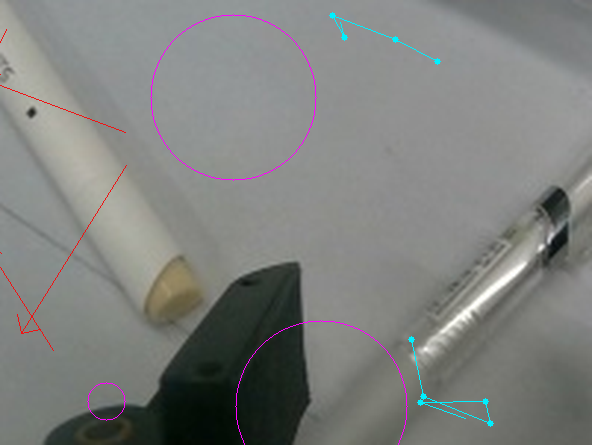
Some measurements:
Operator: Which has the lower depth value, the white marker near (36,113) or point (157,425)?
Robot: Point (157,425)
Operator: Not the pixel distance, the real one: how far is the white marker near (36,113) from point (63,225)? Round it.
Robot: 2 cm
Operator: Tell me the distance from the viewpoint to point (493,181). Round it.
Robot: 13 cm
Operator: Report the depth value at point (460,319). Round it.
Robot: 11 cm
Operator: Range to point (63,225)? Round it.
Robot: 14 cm
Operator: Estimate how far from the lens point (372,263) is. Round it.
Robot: 13 cm
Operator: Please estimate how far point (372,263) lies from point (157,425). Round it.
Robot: 7 cm
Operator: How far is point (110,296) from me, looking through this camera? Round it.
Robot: 13 cm
